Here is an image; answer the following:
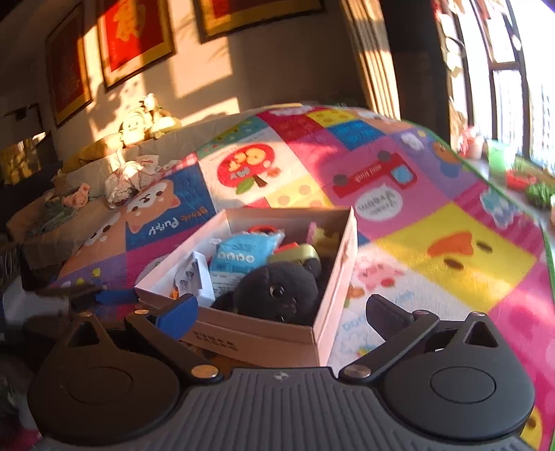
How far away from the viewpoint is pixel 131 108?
1.450 meters

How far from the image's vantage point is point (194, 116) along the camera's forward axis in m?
1.412

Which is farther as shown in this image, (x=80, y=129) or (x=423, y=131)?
(x=80, y=129)

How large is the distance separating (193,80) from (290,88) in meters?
0.602

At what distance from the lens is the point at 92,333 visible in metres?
0.068

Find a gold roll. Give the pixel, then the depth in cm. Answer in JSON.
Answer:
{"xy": [298, 253], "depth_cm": 24.9}

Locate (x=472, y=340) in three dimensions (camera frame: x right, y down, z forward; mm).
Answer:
(69, 39, 69)

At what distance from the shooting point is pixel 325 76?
114.2 centimetres

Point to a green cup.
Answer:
(499, 156)

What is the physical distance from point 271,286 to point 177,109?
160.6cm

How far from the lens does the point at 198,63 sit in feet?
4.076

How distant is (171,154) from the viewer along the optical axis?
1.275 m

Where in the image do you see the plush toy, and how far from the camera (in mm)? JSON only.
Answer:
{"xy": [278, 291], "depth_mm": 186}

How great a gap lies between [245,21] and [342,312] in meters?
1.506

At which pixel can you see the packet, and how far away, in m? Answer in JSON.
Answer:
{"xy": [242, 256], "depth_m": 0.275}

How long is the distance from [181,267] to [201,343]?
0.109 metres

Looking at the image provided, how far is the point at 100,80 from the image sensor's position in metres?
1.362

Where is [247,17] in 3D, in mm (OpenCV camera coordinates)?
(-180, -1191, 1038)

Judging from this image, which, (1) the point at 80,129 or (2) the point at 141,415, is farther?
(1) the point at 80,129

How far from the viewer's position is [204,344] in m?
0.227

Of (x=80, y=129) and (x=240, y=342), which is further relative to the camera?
(x=80, y=129)
